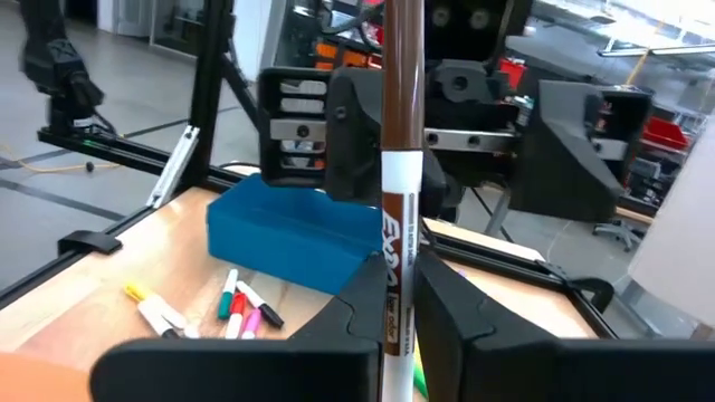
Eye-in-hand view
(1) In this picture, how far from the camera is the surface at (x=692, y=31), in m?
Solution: 3.685m
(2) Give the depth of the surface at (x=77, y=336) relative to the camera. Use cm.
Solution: 31.4cm
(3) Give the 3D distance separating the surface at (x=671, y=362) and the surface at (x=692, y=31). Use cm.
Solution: 528.4cm
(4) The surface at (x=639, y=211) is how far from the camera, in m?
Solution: 2.120m
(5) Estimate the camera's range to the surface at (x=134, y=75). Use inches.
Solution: 166.9in
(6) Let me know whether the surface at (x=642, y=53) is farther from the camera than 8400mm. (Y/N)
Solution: N
